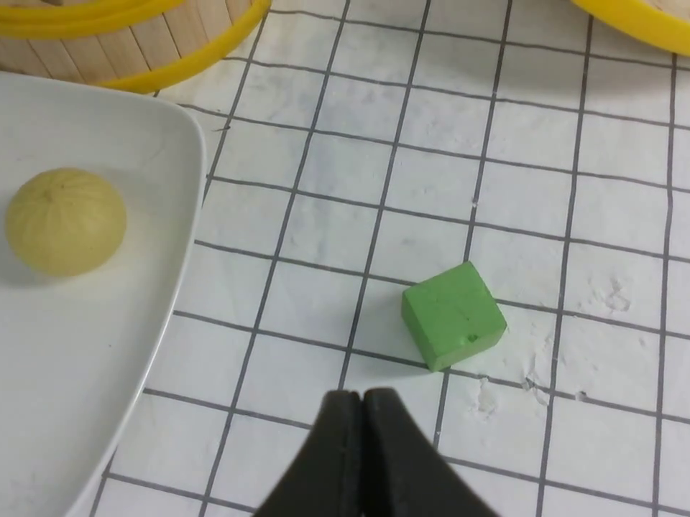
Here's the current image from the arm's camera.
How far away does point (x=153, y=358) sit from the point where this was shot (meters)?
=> I'd estimate 0.298m.
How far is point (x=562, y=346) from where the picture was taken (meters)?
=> Around 0.313m.
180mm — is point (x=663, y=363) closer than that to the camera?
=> no
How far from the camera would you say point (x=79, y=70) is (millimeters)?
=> Estimated at 361mm.
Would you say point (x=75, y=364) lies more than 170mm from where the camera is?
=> yes
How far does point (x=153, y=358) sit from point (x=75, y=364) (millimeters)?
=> It's about 42mm.
